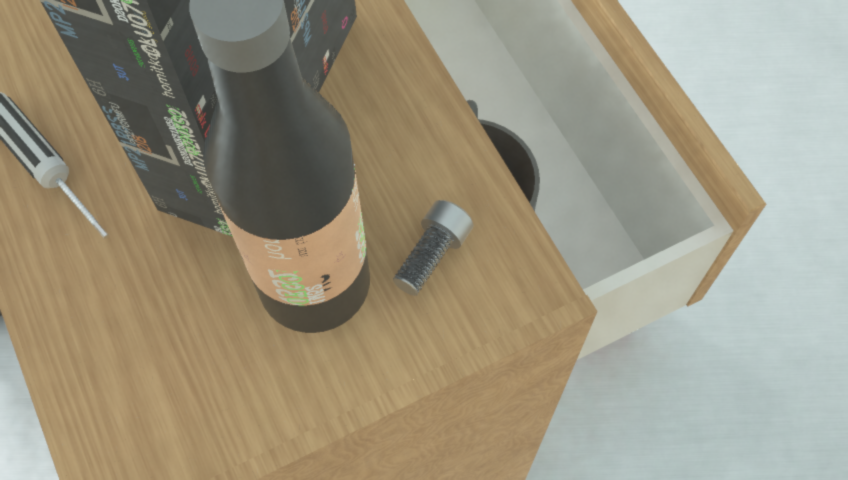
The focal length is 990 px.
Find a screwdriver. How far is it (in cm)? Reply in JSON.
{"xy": [37, 153], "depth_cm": 54.0}
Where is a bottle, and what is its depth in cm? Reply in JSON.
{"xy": [281, 169], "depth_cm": 37.3}
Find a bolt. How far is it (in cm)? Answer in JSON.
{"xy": [433, 244], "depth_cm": 51.4}
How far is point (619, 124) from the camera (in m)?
0.647
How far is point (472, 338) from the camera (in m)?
0.512
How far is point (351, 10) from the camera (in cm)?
58.4
